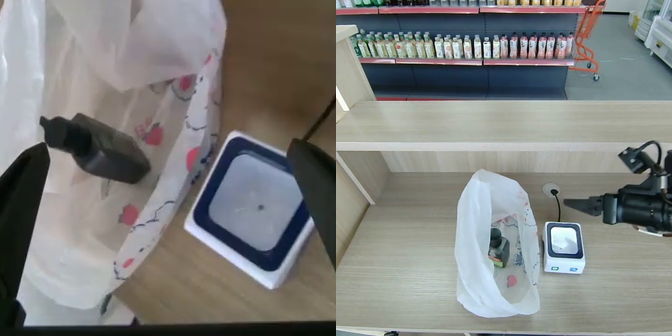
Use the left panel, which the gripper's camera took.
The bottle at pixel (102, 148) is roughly fifty-six millimetres across.
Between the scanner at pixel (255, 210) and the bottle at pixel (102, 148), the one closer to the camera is the scanner.
